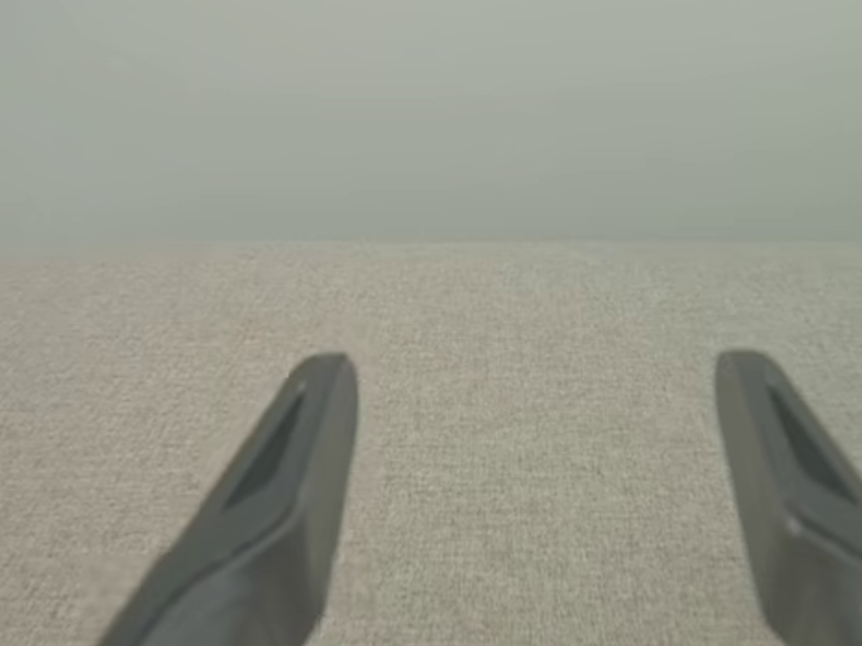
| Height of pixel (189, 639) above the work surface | 12.7 cm |
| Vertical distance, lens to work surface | 18.1 cm |
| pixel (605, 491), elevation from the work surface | 0.0 cm |
